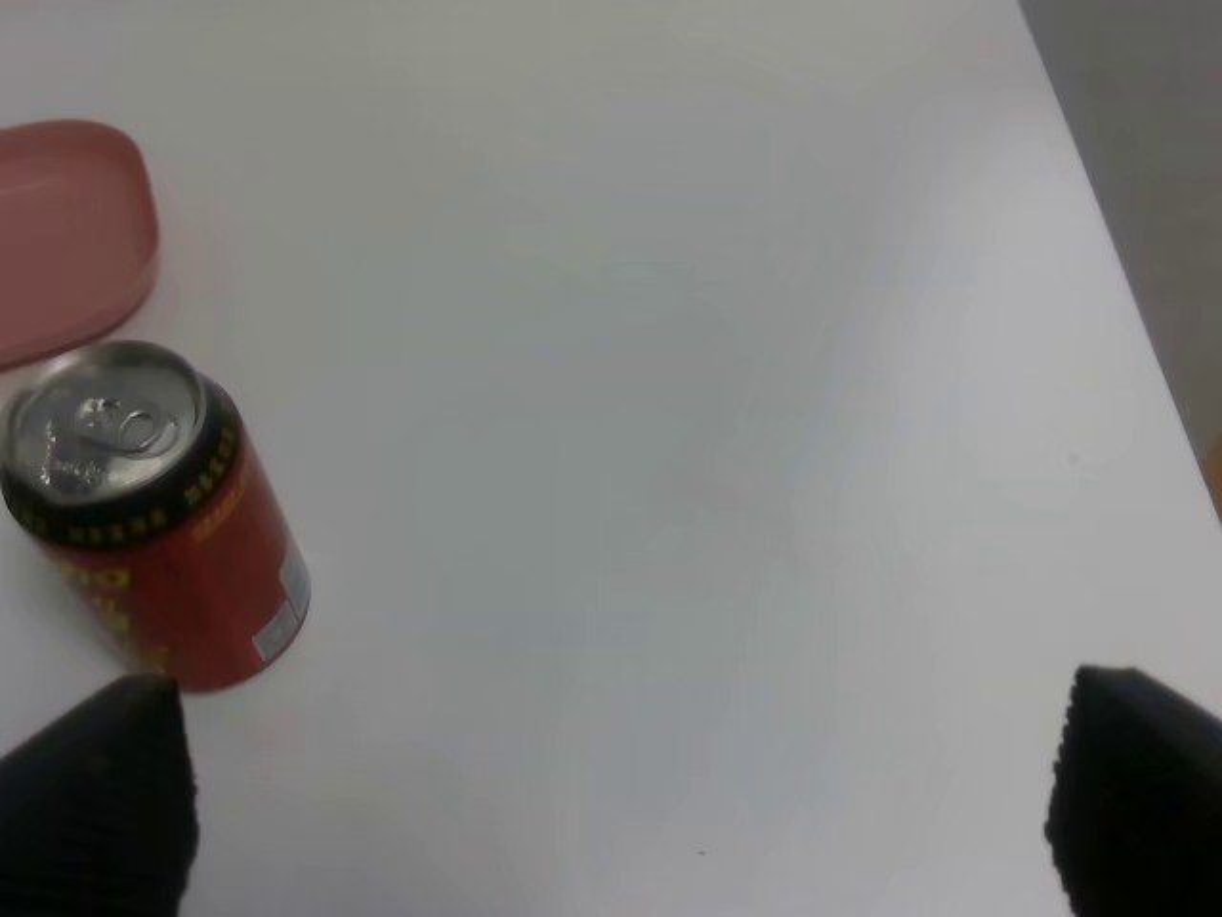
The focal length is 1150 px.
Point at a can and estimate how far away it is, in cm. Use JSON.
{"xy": [153, 511], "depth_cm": 31.7}
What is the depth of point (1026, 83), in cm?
58.4
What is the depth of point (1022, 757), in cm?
37.3
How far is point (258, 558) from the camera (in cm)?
36.2
